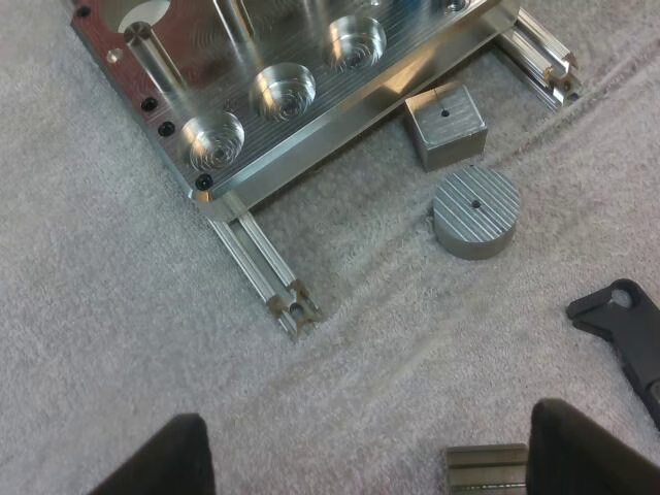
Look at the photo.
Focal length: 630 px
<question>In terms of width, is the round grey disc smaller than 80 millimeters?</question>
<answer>Yes</answer>
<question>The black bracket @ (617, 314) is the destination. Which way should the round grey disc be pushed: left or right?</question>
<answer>Right</answer>
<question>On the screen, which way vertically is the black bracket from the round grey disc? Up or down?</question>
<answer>Down</answer>
